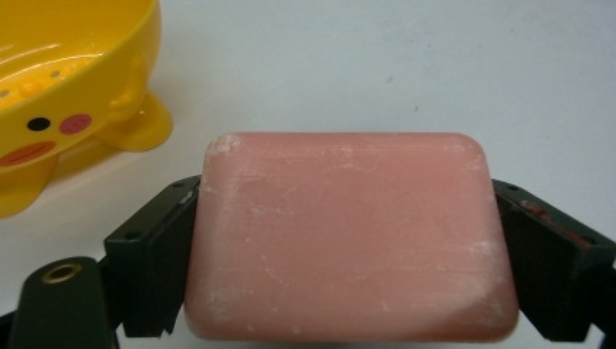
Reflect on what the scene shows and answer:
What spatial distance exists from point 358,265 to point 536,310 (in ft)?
0.14

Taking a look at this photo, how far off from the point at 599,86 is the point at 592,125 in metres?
0.03

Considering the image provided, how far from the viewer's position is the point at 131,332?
0.07 metres

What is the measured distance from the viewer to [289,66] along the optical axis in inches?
6.81

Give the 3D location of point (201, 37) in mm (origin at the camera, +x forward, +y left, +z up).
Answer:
(181, 62, 79)

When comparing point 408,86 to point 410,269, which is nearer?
point 410,269

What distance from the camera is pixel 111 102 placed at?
0.11m

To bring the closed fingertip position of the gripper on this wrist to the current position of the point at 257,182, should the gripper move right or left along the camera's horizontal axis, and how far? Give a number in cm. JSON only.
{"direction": "left", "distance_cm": 2.2}

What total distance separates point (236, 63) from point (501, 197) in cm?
14.6

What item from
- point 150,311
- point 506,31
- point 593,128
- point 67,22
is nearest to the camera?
point 150,311

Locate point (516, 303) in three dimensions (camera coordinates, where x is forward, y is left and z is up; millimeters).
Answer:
(70, -47, -29)

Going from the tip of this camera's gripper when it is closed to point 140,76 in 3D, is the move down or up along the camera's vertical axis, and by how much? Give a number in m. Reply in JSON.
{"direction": "up", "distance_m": 0.043}

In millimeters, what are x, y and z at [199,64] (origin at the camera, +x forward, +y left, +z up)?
(172, 59, 60)

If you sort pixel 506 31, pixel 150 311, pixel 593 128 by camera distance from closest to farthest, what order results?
1. pixel 150 311
2. pixel 593 128
3. pixel 506 31

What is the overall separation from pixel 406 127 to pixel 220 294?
122mm

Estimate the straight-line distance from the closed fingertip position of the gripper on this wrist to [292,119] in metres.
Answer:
0.06

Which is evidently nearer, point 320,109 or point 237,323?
point 237,323

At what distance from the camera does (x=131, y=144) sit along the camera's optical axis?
14.4cm

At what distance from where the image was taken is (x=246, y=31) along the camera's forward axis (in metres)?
0.18

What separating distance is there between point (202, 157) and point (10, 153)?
0.07 meters

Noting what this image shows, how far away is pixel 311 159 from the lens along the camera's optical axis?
0.262ft

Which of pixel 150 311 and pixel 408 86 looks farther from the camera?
pixel 408 86

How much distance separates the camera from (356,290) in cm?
6.9

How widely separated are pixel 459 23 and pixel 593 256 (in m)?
0.17

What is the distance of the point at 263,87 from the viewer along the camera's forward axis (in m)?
0.17

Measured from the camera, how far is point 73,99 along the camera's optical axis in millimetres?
99

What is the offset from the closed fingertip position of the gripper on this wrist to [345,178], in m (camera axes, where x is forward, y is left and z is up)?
(-0.036, 0.000, 0.007)
